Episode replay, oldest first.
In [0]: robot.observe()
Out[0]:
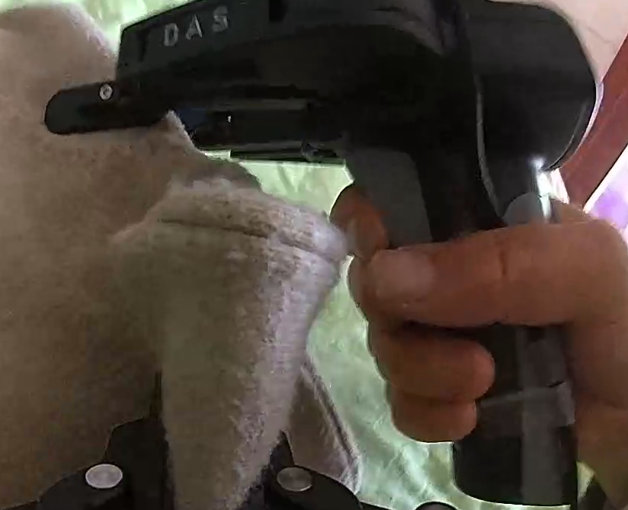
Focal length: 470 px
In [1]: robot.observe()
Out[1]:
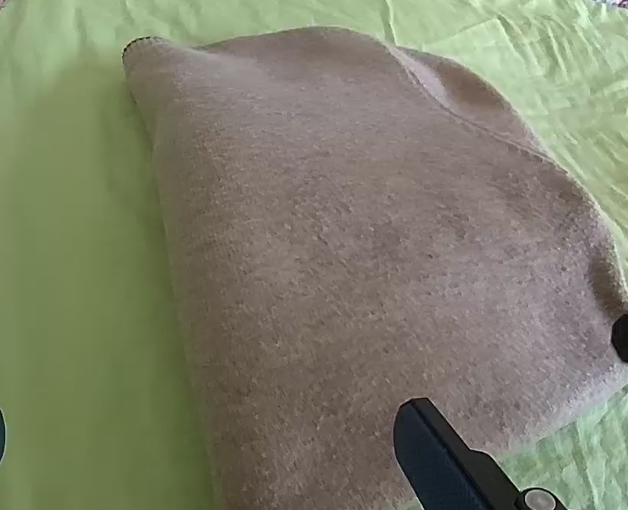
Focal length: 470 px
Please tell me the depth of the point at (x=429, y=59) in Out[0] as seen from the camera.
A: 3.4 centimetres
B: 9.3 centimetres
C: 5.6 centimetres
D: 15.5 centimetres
B: 9.3 centimetres
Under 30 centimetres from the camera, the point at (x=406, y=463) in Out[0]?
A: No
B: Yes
B: Yes
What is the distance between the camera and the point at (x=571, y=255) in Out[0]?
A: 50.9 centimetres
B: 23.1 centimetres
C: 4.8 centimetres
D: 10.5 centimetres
D: 10.5 centimetres
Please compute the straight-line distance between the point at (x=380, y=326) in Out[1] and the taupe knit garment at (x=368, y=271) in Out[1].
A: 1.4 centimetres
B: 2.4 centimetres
B: 2.4 centimetres
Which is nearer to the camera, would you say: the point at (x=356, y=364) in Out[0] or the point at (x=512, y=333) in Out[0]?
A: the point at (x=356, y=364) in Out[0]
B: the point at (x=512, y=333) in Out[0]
B: the point at (x=512, y=333) in Out[0]
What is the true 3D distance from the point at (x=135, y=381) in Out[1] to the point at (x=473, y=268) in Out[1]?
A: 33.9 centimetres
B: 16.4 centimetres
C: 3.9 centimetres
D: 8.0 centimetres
B: 16.4 centimetres
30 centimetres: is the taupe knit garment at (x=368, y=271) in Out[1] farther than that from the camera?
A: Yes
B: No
B: No
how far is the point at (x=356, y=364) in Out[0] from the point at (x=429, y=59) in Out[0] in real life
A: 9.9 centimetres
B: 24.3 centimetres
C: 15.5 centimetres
C: 15.5 centimetres
